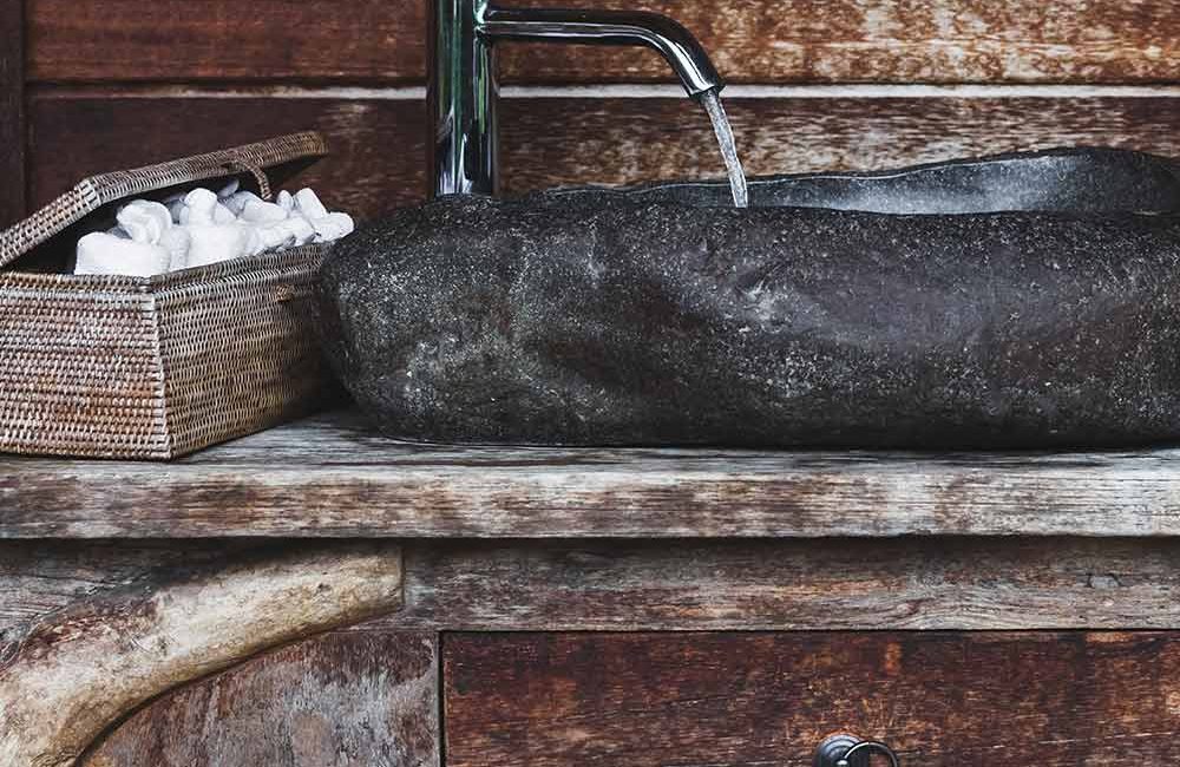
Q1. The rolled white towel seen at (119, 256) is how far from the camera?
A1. 1.46 metres.

